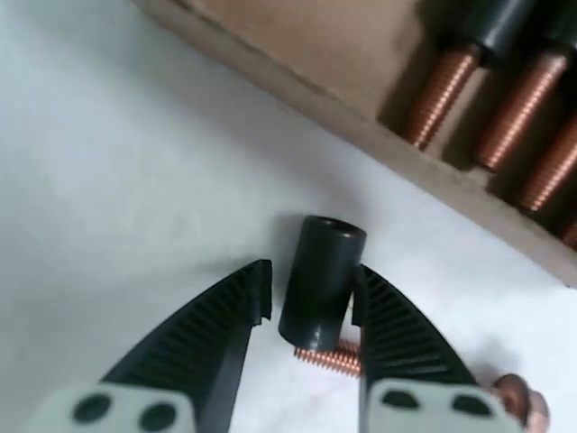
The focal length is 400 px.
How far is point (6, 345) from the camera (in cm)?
12.3
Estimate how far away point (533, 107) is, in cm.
10.3
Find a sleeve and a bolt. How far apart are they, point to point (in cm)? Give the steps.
Sleeve: pixel (324, 271), depth ≈ 10.7 cm
Bolt: pixel (326, 360), depth ≈ 12.0 cm
Difference across the image ≈ 2.8 cm
Depth difference = 12.0 - 10.7 = 1.3 cm
Total distance = sqrt(difference across the image^2 + depth difference^2) = sqrt(2.8^2 + 1.3^2) = 3.1 cm
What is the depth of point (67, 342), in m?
0.123
